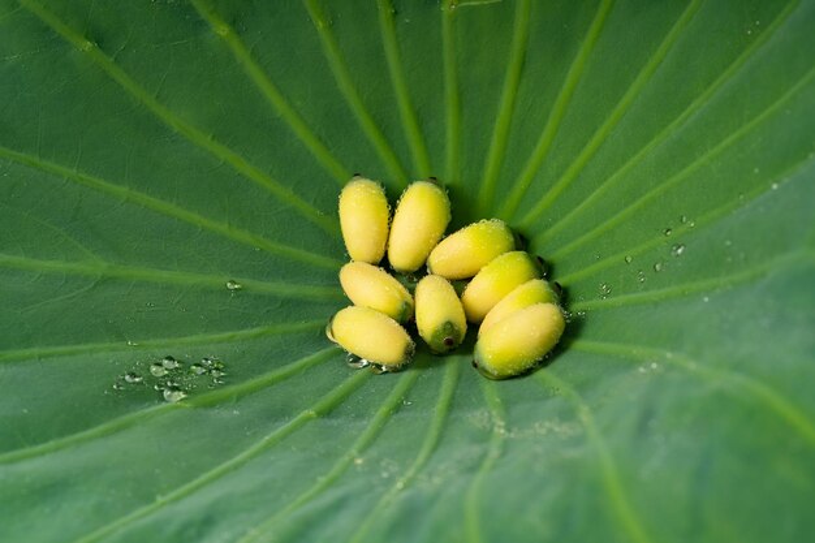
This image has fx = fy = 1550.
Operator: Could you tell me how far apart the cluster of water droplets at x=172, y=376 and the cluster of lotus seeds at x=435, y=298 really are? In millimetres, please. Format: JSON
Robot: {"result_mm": 48}
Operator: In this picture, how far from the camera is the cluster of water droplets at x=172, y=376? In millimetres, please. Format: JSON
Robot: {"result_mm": 269}
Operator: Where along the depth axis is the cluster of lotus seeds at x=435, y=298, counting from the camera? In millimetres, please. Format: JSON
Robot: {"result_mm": 265}
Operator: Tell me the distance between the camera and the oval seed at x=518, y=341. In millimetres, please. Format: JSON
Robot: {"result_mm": 254}
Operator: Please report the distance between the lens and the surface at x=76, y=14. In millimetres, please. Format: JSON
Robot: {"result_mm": 275}
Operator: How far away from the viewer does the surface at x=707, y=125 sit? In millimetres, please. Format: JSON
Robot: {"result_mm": 254}
